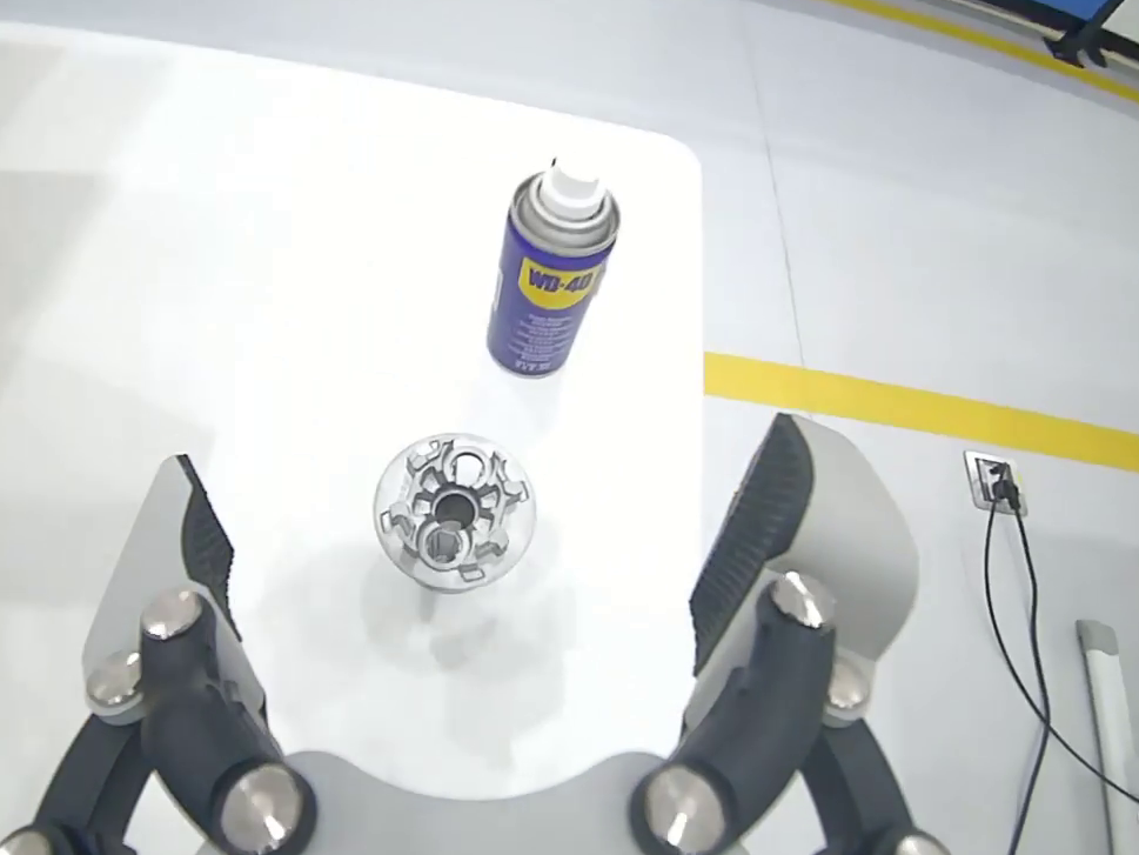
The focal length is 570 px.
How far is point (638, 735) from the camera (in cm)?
22.5
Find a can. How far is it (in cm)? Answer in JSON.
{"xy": [561, 219], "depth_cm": 21.1}
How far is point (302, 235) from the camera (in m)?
0.316
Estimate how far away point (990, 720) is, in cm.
82.8
